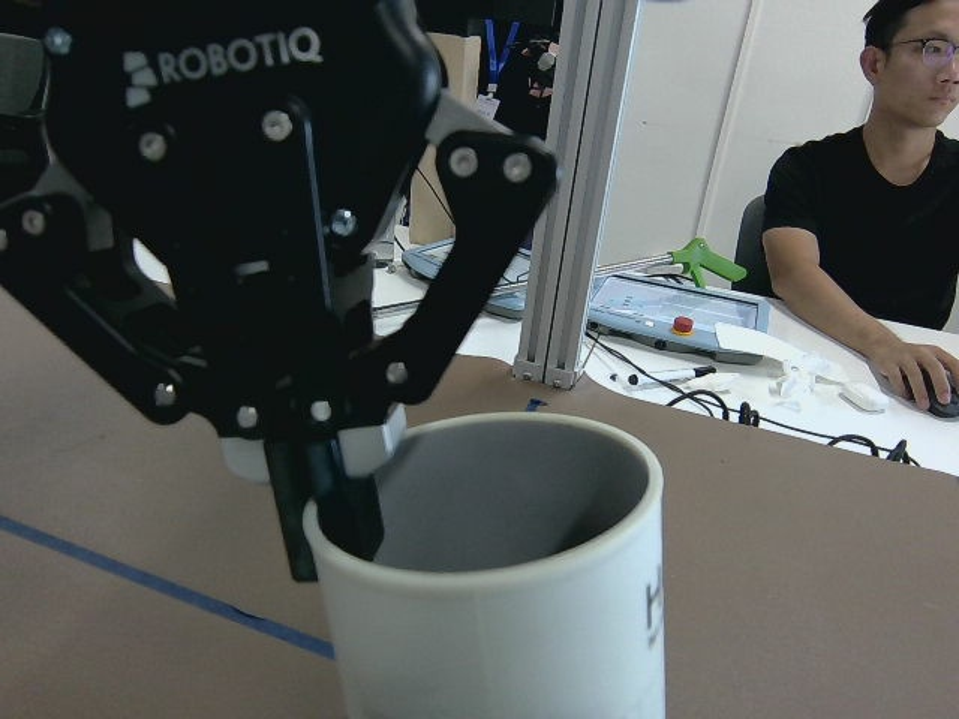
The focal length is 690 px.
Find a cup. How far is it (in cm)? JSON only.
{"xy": [507, 598], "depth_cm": 14.4}
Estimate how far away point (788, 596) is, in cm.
49.6
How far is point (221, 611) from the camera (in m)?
0.44
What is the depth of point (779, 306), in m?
1.27
